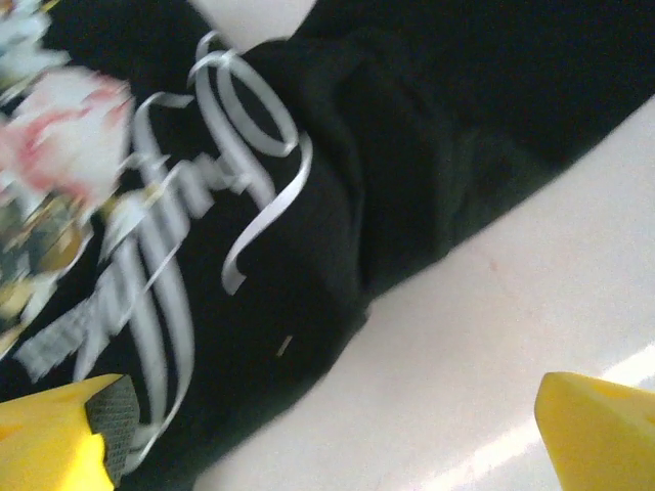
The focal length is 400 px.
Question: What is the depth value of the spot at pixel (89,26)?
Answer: 0.145 metres.

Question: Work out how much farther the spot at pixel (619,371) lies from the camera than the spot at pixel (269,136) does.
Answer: 0.026 metres.

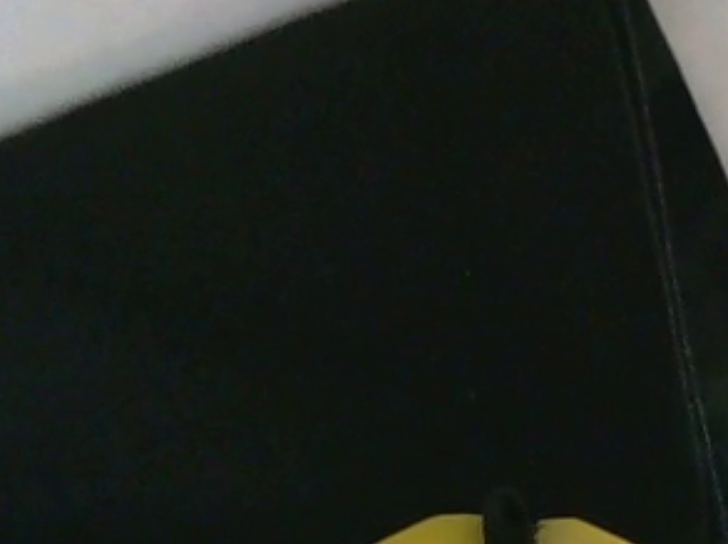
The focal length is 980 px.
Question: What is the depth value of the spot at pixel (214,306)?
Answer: 0.183 metres.

